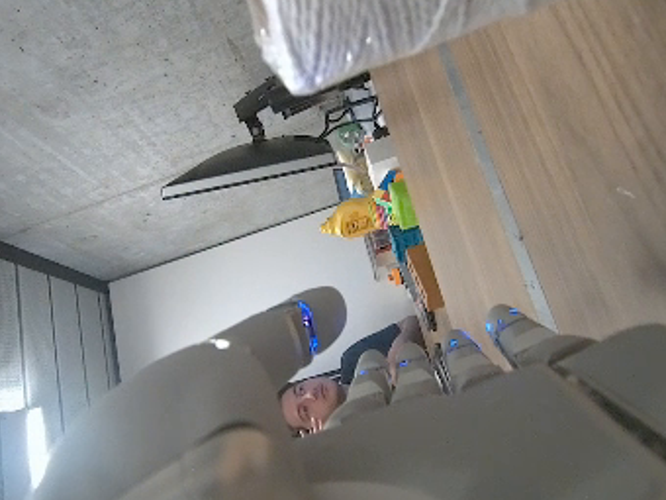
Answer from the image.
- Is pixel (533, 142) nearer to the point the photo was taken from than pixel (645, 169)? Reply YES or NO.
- NO
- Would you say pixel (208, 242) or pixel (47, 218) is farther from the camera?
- Pixel (208, 242)
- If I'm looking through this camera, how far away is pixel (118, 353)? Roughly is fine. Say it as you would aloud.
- Two hundred thirty-eight centimetres
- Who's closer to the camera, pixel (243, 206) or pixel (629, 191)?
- Pixel (629, 191)
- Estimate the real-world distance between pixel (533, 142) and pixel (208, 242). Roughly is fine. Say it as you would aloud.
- Two hundred thirty-four centimetres
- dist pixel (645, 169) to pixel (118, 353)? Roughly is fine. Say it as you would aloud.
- Two hundred sixty-seven centimetres
